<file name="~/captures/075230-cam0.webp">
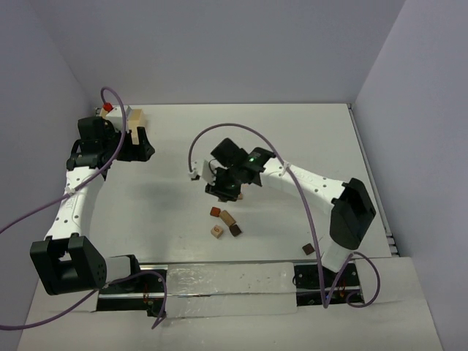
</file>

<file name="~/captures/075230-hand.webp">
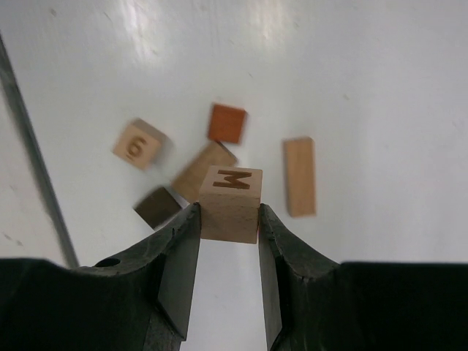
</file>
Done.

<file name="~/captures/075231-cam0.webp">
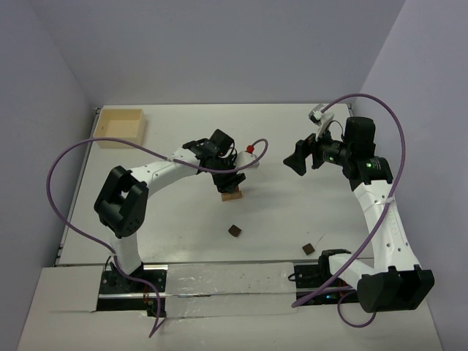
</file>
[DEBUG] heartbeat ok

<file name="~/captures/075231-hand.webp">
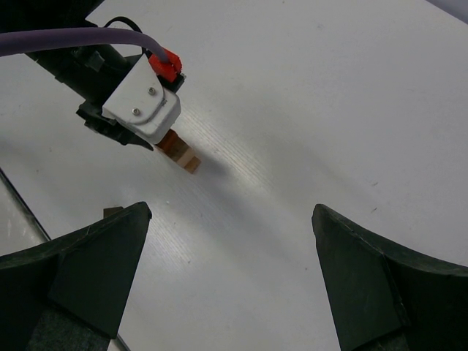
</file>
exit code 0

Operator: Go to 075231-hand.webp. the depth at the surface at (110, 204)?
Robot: 17.5 inches
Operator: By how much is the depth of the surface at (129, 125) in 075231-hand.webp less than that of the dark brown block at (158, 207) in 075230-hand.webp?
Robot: 1.7 inches
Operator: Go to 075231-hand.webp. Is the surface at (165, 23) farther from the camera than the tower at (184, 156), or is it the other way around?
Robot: The surface at (165, 23)
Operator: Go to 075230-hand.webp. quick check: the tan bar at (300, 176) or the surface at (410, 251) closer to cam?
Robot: The tan bar at (300, 176)
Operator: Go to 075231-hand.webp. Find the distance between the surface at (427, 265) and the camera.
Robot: 2.9 inches
